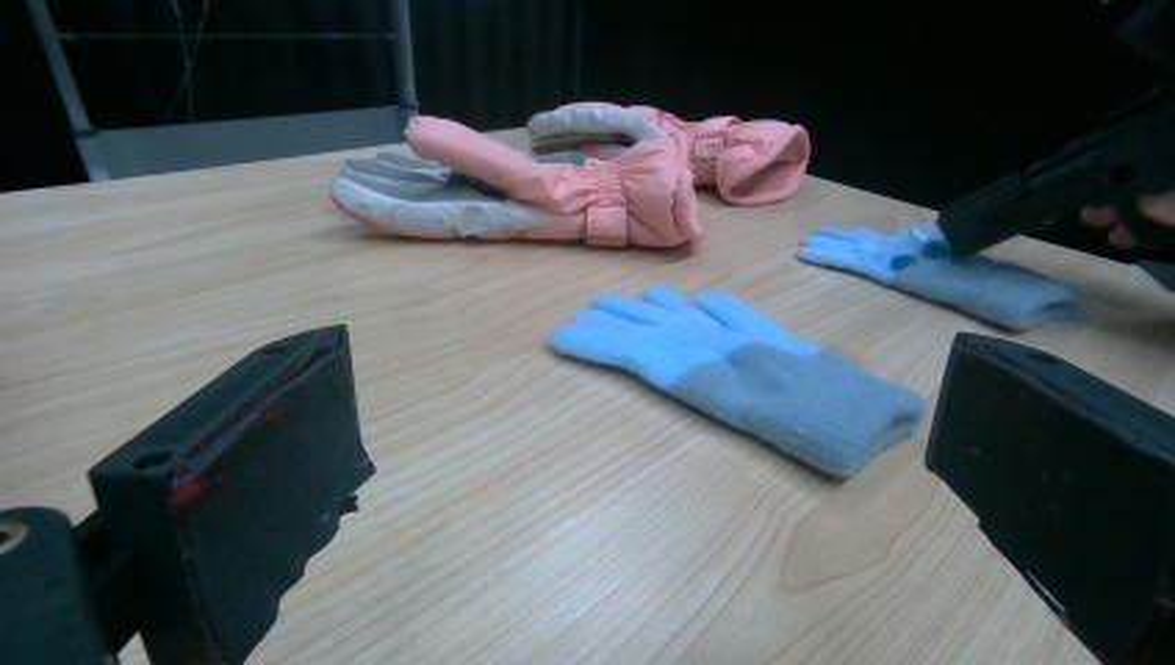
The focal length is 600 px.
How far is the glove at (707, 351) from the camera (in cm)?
23.4
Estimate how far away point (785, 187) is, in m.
0.443
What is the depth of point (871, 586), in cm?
15.7
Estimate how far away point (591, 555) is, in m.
0.161
